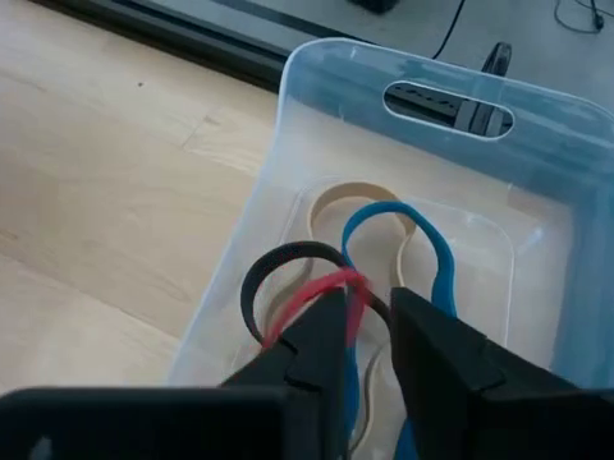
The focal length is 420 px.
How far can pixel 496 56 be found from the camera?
0.241 m

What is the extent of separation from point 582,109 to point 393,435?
0.162m

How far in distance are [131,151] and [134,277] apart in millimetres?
79

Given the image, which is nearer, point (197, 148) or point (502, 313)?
point (502, 313)

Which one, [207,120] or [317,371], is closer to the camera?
[317,371]

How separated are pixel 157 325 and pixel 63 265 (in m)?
0.058

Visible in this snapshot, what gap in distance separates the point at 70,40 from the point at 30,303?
18.3 cm

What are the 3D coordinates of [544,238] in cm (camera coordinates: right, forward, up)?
(12.9, 21.8, -0.5)

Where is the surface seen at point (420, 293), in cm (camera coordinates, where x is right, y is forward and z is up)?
(5.6, 20.2, -3.1)

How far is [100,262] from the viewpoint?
206 mm

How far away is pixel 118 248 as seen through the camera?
0.687 ft

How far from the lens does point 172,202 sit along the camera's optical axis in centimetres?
22.3

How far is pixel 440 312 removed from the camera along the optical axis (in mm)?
87

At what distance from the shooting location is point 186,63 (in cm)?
27.3

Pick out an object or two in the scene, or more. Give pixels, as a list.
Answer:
- red band (349, 277)
- blue band (407, 249)

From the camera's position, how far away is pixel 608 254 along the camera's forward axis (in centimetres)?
20.1

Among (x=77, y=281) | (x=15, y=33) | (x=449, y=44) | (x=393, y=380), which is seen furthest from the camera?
(x=449, y=44)

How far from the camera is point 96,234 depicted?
8.38 inches
